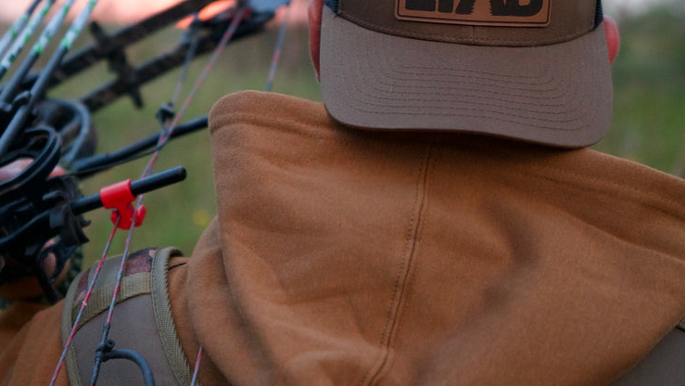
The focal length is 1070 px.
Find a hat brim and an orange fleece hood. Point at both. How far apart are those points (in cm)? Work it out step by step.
Hat brim: at (468, 84), depth ≈ 65.0 cm
Orange fleece hood: at (429, 277), depth ≈ 61.4 cm
Offset in the image plane ≈ 11.6 cm
Depth offset = 65.0 - 61.4 = 3.6 cm
Total distance = sqrt(offset in the image plane^2 + depth offset^2) = sqrt(11.6^2 + 3.6^2) = 12.1 cm
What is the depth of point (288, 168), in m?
0.659
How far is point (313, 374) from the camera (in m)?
0.563
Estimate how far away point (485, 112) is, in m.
0.630
